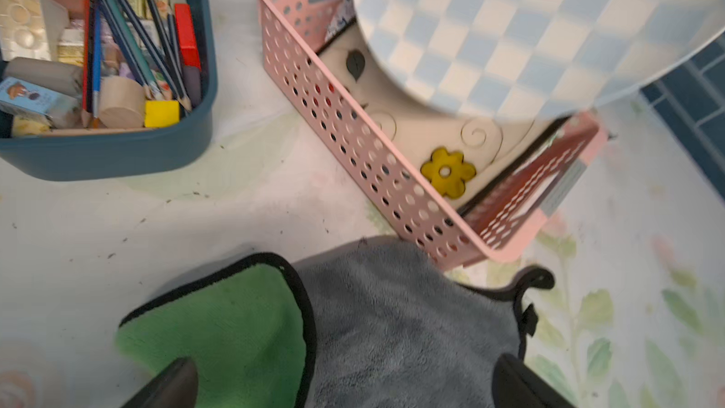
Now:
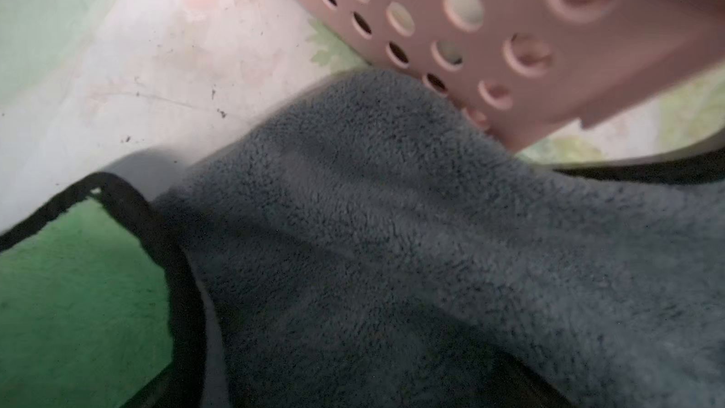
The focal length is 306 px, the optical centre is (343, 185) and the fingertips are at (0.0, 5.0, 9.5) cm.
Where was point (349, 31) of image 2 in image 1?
[389, 214]
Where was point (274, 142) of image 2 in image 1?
[355, 260]
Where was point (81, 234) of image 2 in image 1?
[262, 278]
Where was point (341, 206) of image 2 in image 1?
[377, 290]
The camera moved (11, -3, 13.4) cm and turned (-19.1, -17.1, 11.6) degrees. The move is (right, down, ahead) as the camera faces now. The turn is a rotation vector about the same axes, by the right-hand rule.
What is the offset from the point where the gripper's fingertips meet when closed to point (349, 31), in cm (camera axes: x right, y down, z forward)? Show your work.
In image 1: (389, 214)
Lens distortion: small
With the camera's turn undone = (389, 214) rotated by (19.1, 17.1, -11.6) degrees = (488, 86)
Shift in x = 488 - 349 = 139 px
Pixels from centre = 488 - 343 = 145 px
Depth = (focal length * move right - pixels from centre * move ahead) / shift = (306 * 11 - 145 * 13.4) / 139 = (3366 - 1943) / 139 = 1423 / 139 = 10.2 cm
Right of the camera: about 0.2 cm
Down from the camera: about -4.9 cm
Offset = (right, down, depth) - fingertips = (0.2, -4.9, 10.2) - (0.0, 5.0, 9.5) = (0.2, -9.9, 0.7) cm
Is that point where the fingertips would close? no
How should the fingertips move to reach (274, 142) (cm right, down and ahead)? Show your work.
In image 1: (355, 260)
Lens distortion: small
With the camera's turn undone = (355, 260) rotated by (19.1, 17.1, -11.6) degrees = (454, 144)
Shift in x = 454 - 274 = 180 px
Pixels from centre = 454 - 343 = 111 px
Depth = (focal length * move right - pixels from centre * move ahead) / shift = (306 * 11 - 111 * 13.4) / 180 = (3366 - 1487.4) / 180 = 1878.6 / 180 = 10.4 cm
Right of the camera = (x - centre x) * depth / focal length = (274 - 343) * 10.4 / 306 = -2.3 cm
Down from the camera = (y - centre y) * depth / focal length = (142 - 185) * 10.4 / 306 = -1.5 cm
Offset = (right, down, depth) - fingertips = (-2.3, -1.5, 10.4) - (0.0, 5.0, 9.5) = (-2.3, -6.5, 0.9) cm
Is that point where the fingertips would close? no
